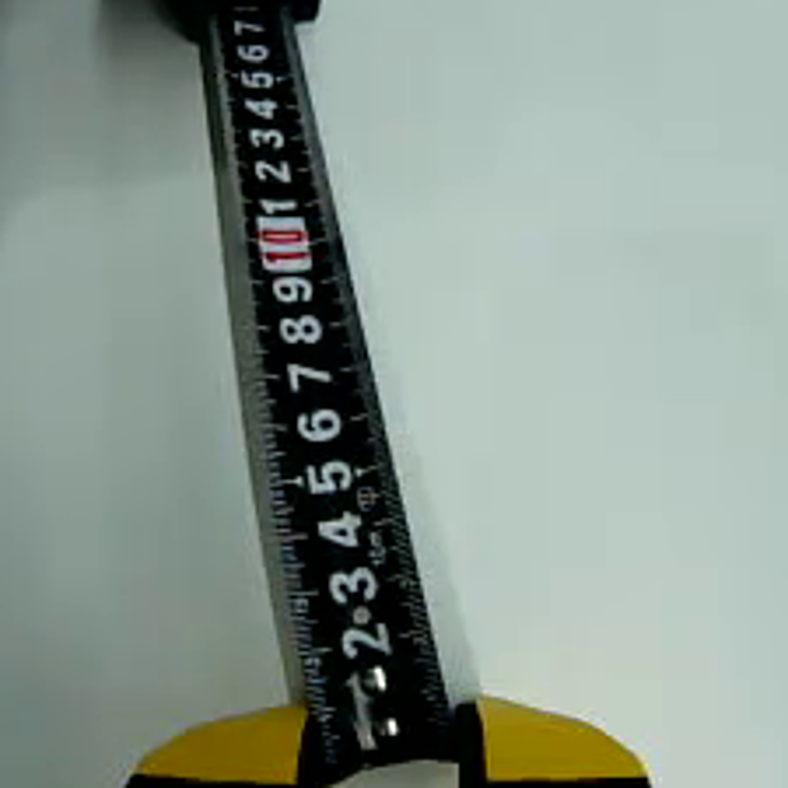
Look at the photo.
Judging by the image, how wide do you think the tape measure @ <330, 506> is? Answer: About 2.2 cm.
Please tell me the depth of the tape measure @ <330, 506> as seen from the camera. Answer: About 12.1 cm.
